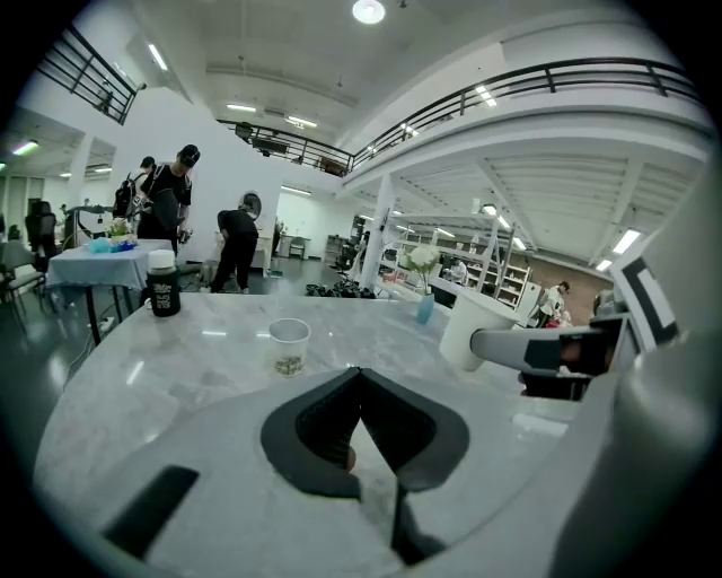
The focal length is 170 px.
<question>What's the 3D distance the printed paper cup at (289, 346) to pixel (290, 166)?</question>
<answer>5275 millimetres</answer>
<question>Find the depth of the printed paper cup at (289, 346).</question>
<answer>243 millimetres</answer>
<question>From where this photo was taken, how far away is the held cup at (460, 327)?</question>
<answer>154 millimetres</answer>
<question>Is pixel (257, 257) nearer to the camera than pixel (253, 384), or the other way round?</question>
<answer>Pixel (253, 384)</answer>
<question>Give the depth of pixel (252, 377) relative to the camera.</question>
<answer>244 millimetres</answer>
<question>What depth would a depth sensor at the camera report for pixel (290, 166)?</question>
<answer>3917 millimetres</answer>
<question>Judging from the image, how far is the held cup at (460, 327) from pixel (257, 257)?</question>
<answer>3371 millimetres</answer>
